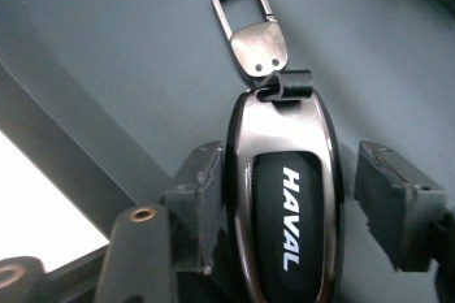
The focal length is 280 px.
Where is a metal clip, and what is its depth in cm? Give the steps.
Location: (258, 42)
Endpoints: (228, 38), (273, 18)
Size in the image = sqrt((273 - 228)^2 + (38 - 18)^2) = 49 px
Real size: about 2.0 cm
Distance = focal length * real size / size in the image = 280 * 2.0 / 49 = 11.4 cm
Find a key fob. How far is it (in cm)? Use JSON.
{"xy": [282, 172], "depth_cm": 8.2}
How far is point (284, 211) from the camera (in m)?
0.08
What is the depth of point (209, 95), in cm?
11.4
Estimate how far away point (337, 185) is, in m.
0.08
